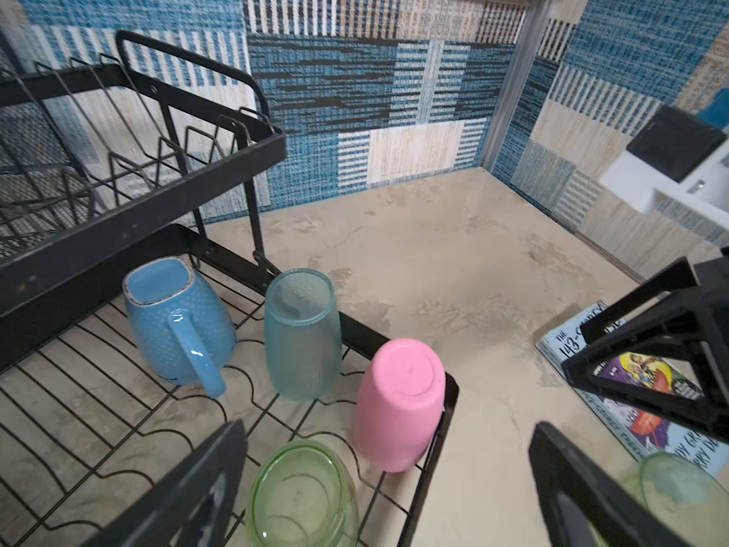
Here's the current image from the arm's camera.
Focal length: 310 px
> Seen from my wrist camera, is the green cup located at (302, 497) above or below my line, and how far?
down: 0.115 m
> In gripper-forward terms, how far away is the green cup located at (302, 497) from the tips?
0.045 m
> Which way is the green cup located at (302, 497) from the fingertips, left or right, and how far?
left: 0.053 m
